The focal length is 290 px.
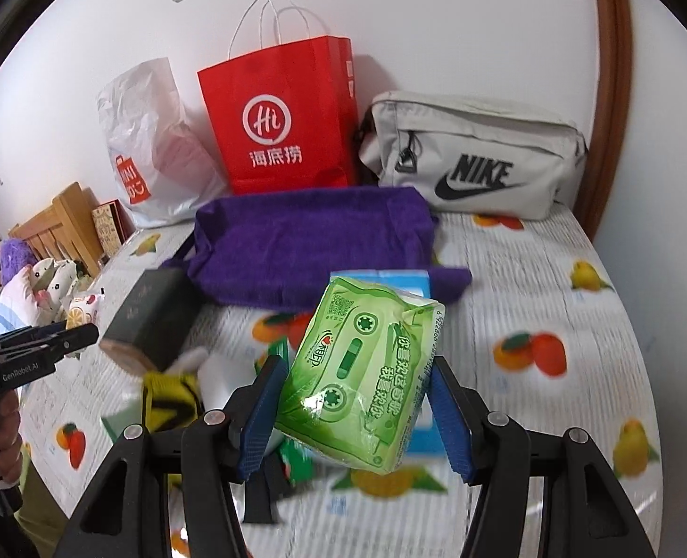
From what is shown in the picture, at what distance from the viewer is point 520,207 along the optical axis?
37.5 cm

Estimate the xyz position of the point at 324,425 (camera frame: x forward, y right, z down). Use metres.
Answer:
(0.090, -0.007, 0.050)

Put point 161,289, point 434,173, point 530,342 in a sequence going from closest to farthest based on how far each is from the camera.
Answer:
point 530,342 < point 161,289 < point 434,173

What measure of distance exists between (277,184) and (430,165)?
254mm

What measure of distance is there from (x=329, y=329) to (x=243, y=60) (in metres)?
0.435

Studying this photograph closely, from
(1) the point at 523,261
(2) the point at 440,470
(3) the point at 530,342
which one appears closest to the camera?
(2) the point at 440,470

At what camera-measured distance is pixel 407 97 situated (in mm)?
347

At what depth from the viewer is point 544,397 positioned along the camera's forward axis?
0.649 feet

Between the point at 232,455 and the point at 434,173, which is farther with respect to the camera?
the point at 434,173

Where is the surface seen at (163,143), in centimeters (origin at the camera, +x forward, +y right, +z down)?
(38.5, -30.8, -23.2)

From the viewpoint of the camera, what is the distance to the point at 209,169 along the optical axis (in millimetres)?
475

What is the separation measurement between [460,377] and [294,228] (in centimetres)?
30.7

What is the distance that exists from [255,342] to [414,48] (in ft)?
1.683

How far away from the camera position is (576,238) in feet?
1.152

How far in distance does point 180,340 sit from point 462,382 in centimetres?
29.7

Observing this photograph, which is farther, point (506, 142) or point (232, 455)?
point (506, 142)

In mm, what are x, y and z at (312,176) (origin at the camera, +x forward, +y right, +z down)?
(448, -51, -165)

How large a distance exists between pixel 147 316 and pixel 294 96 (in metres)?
0.346

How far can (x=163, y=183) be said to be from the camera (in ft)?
1.373

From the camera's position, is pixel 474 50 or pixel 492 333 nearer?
pixel 492 333

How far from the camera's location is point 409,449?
149 millimetres

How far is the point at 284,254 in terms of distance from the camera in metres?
0.383

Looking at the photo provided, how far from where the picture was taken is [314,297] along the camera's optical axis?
11.53 inches
